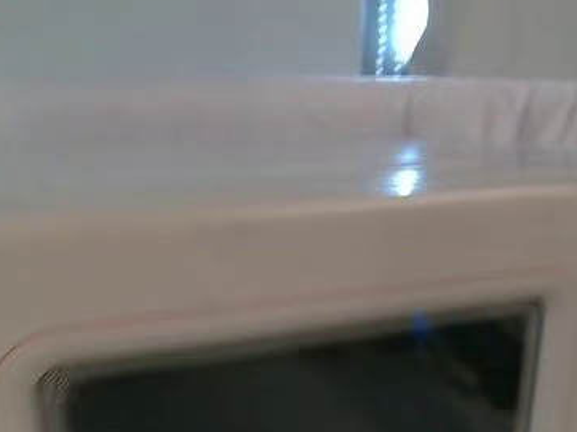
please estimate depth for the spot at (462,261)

Close to 26.5 centimeters.

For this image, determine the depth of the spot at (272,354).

I'd say 24.8 centimeters.

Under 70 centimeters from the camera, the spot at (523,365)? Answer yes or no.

yes

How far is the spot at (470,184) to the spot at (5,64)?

Straight line: 57.4 centimeters.

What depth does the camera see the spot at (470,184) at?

It's roughly 27.9 centimeters from the lens.

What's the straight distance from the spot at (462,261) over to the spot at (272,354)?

Straight line: 8.9 centimeters.

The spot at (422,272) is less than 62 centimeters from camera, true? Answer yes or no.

yes

